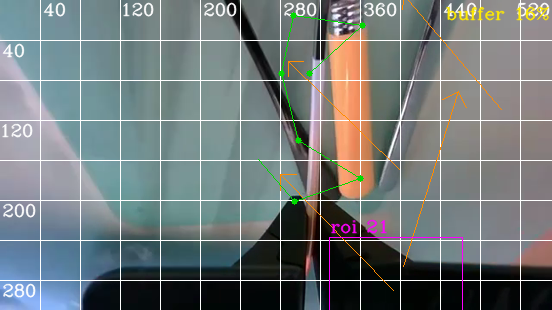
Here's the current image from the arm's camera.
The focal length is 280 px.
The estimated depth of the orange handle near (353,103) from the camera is 11.1 centimetres.
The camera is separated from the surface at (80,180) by 14.7 centimetres.
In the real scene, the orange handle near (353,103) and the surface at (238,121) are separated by 5.2 centimetres, point to point.
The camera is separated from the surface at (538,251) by 23.6 centimetres.
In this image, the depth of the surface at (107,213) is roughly 16.5 centimetres.
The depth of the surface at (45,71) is 10.8 centimetres.
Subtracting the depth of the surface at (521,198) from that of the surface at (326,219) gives -10.1 centimetres.
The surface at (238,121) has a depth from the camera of 12.9 centimetres.
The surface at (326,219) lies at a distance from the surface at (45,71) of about 12.0 centimetres.
